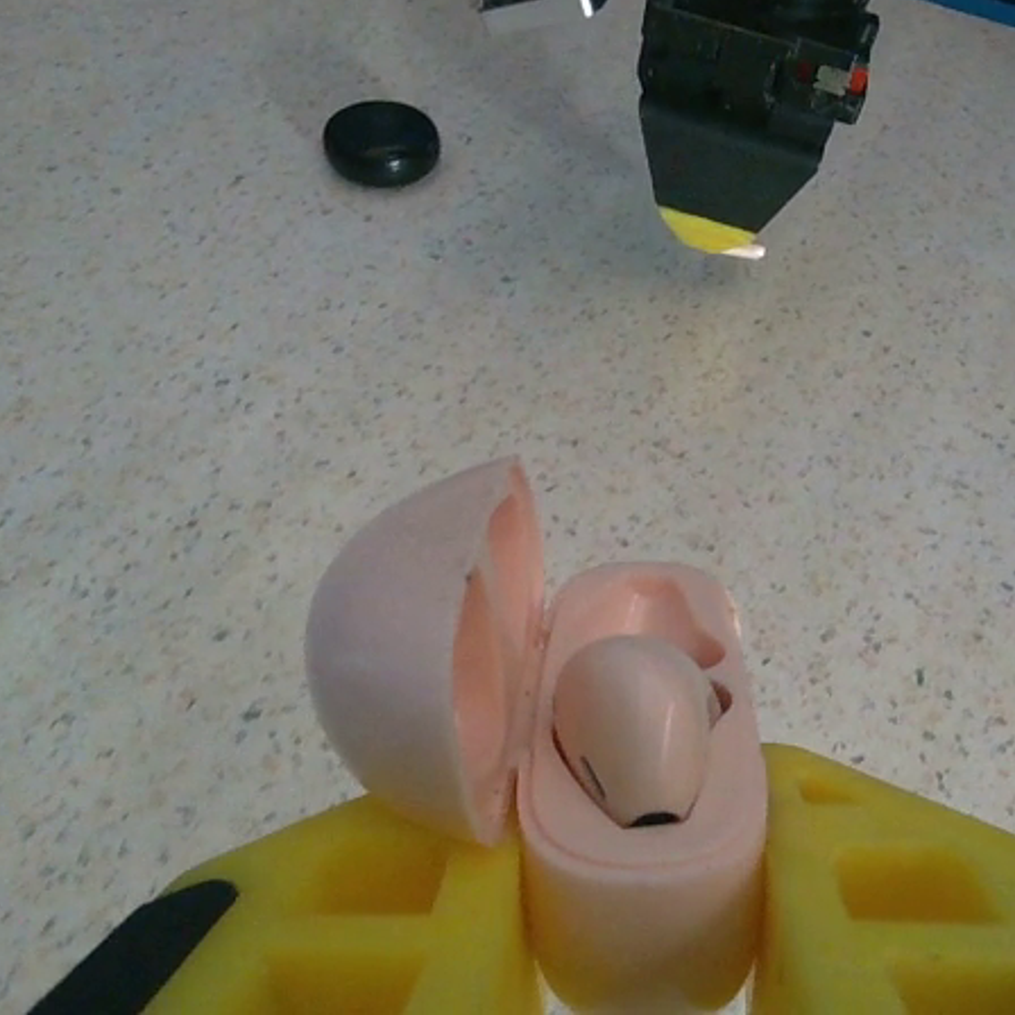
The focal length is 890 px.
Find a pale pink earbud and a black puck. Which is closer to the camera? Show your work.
Pale pink earbud: pixel (633, 732), depth: about 6.6 cm
Black puck: pixel (381, 146), depth: about 36.6 cm
Comparison: 6.6 < 36.6
Closer to the camera: pale pink earbud
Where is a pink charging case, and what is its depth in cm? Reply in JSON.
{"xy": [640, 925], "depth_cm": 6.4}
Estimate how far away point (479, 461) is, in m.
0.289
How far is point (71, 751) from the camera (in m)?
0.218
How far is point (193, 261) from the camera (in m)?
0.336
